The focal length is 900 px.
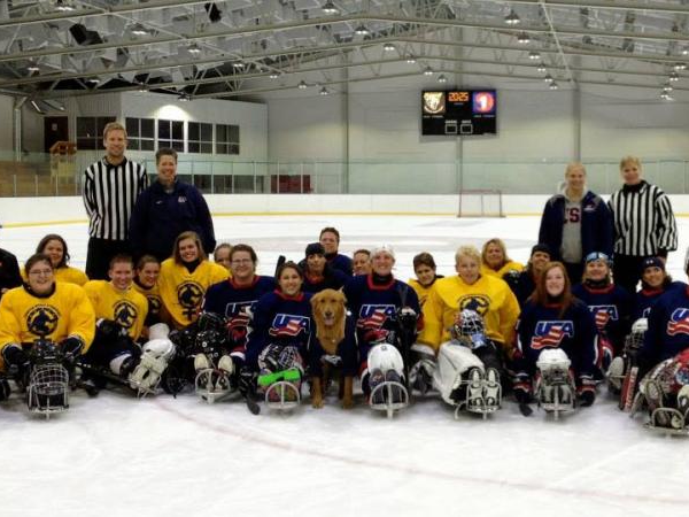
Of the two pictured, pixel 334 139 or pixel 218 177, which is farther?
pixel 334 139

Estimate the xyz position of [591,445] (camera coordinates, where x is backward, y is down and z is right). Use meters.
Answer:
(-4.05, 0.85, 1.12)

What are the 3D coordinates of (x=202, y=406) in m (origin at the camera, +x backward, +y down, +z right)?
(-4.83, 0.79, -0.76)

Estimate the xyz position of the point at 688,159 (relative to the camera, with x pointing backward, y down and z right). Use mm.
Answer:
(-30902, -3442, 11916)

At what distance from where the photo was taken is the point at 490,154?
32.6 metres

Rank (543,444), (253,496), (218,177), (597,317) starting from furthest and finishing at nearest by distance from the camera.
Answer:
(218,177), (597,317), (543,444), (253,496)

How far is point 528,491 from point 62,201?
2115cm

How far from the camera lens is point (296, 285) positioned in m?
4.90

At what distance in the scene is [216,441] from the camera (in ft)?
13.6

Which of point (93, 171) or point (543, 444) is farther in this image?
point (93, 171)

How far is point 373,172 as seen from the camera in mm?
29752

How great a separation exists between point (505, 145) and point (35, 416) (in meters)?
29.2

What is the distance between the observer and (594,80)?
100ft

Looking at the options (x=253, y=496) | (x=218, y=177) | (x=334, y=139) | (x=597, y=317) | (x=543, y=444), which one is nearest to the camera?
(x=253, y=496)

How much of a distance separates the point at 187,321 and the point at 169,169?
38.1 inches

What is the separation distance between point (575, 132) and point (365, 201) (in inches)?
333

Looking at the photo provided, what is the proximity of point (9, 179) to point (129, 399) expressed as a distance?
18.1m

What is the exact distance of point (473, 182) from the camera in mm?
29424

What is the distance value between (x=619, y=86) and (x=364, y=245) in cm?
1992

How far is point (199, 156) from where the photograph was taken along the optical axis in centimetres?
3305

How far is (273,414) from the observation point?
182 inches

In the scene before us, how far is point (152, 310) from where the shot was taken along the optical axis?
5.56 metres

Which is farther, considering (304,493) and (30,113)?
(30,113)
